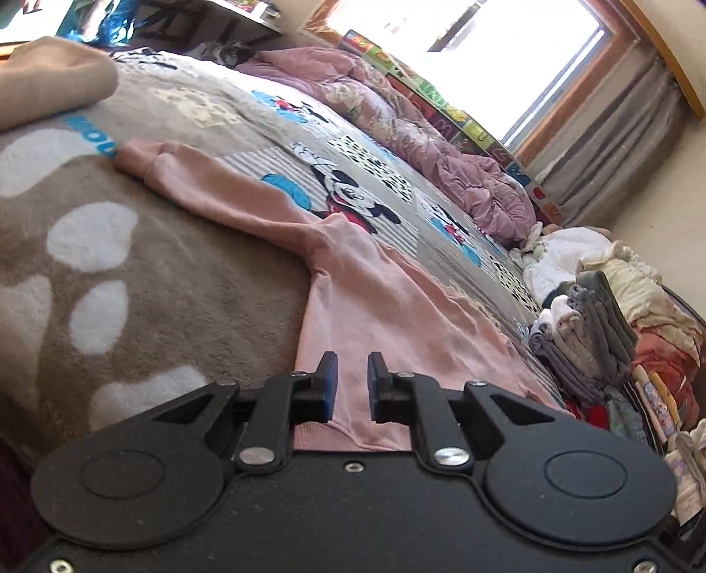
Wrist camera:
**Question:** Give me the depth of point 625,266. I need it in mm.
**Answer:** 825

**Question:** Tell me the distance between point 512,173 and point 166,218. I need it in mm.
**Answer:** 1897

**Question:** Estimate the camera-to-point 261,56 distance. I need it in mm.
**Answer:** 1370

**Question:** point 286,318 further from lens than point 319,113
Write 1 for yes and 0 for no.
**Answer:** 0

